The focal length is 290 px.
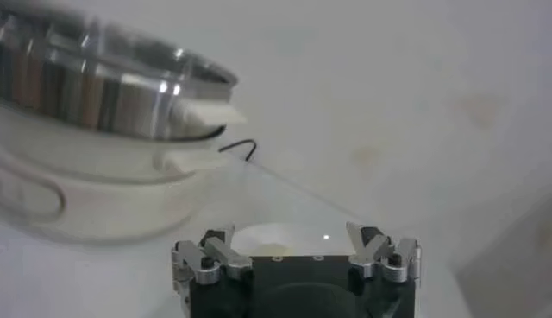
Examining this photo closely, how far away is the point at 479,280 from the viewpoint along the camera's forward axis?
60.2cm

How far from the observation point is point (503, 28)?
0.489 meters

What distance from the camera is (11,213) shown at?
317 millimetres

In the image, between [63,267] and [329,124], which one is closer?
[63,267]

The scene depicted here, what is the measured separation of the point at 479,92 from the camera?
522mm

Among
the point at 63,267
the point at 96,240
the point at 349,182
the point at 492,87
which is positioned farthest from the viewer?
the point at 349,182

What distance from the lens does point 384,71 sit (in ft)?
1.864

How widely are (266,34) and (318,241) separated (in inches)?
18.04

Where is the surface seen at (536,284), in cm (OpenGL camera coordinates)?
(47.5, -22.6, -52.6)

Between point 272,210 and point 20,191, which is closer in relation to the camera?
point 20,191

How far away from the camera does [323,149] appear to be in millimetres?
652

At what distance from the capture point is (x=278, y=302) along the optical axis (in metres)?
0.127

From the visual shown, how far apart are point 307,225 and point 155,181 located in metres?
0.312

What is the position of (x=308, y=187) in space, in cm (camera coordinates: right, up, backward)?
(7.0, -5.9, -69.0)

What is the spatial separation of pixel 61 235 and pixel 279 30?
54.4 cm

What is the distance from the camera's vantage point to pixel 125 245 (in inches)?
13.96

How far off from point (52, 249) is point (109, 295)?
9.1cm
